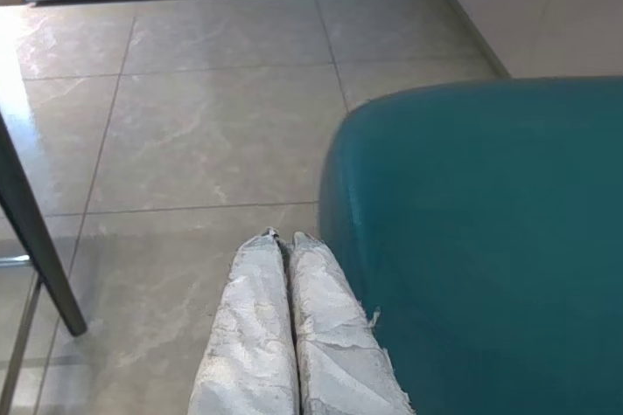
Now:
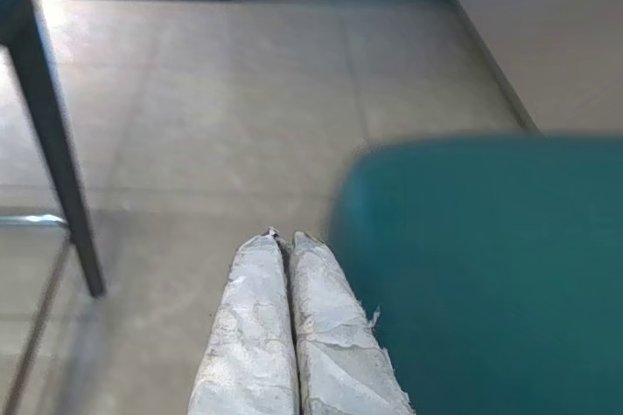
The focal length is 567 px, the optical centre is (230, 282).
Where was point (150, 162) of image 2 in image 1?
[127, 179]
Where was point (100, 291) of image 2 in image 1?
[80, 328]
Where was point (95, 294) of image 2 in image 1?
[75, 333]
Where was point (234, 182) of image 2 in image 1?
[217, 193]
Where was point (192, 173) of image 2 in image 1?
[172, 187]
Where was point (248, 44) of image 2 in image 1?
[223, 41]
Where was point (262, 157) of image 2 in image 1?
[246, 164]
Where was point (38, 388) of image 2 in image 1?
out of view
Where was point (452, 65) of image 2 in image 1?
[440, 45]
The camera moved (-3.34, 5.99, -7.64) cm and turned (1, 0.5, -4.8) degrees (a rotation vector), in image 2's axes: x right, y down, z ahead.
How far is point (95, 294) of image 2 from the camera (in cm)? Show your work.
In image 1: (75, 333)
Lens distortion: small
Without the rotation = (75, 333) rotated by (-1, -0.5, 4.8) degrees = (65, 330)
Disparity in y = 330 - 294 = 36 px
Pixels from centre = 330 - 282 = 48 px
Depth = (focal length * move down - pixels from centre * move ahead) / disparity = (567 * 5.99 - 48 * (-7.64)) / 36 = (3396.33 - (-366.72)) / 36 = 3763.05 / 36 = 104.5 cm
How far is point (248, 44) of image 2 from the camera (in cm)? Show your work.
In image 1: (223, 41)
Lens distortion: small
Without the rotation = (223, 41) rotated by (-1, -0.5, 4.8) degrees = (238, 53)
Disparity in x = 238 - 248 = -10 px
Pixels from centre = 238 - 230 = 8 px
Depth = (focal length * move right - pixels from centre * move ahead) / disparity = (567 * (-3.34) - 8 * (-7.64)) / (-10) = (-1893.78 - (-61.12)) / (-10) = -1832.66 / (-10) = 183.3 cm
